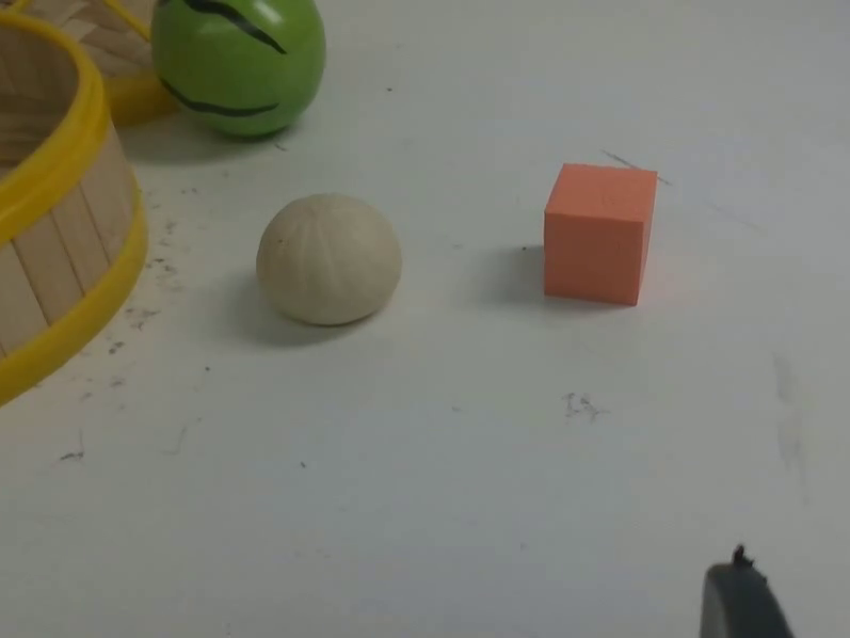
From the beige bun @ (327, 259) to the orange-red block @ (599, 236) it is 93 millimetres.
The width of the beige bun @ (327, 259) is 51 millimetres.
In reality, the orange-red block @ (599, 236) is 36 millimetres wide.
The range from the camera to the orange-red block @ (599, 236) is 331 millimetres.
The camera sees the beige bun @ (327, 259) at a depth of 326 millimetres.
